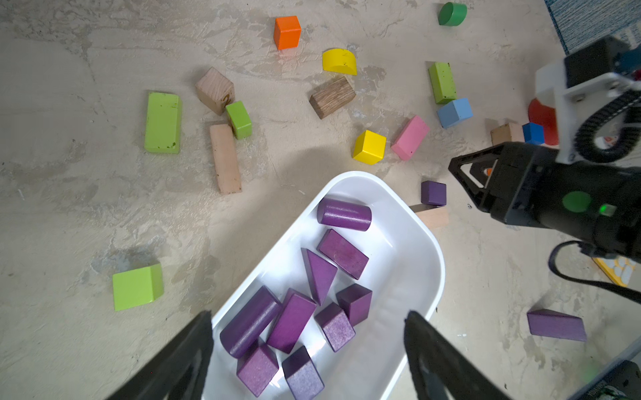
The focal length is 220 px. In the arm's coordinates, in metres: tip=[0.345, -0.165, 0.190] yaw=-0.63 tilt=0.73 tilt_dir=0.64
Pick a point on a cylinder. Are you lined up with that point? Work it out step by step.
Cylinder: at (341, 214)
Spot straight below the gripper: (273, 275)
Gap right in the image ≈ 0.072 m
Gap up in the image ≈ 0.062 m
Image right, in the arm's axes = (cos(yaw), sin(yaw)) = (cos(-0.63), sin(-0.63)) = (0.808, -0.589)
Image up, in the arm's axes = (-sin(yaw), cos(yaw)) = (0.589, 0.808)
Move = gap right · image right + gap up · image up = 0.072 · (0.808, -0.589) + 0.062 · (0.589, 0.808) = (0.095, 0.008) m
New position = tip + move = (0.345, -0.165) + (0.095, 0.008) = (0.440, -0.157) m
Length of the move = √(0.095² + 0.008²) = 0.095 m
Lined up (within 0.02 m)? 0.095 ≥ 0.02, so no
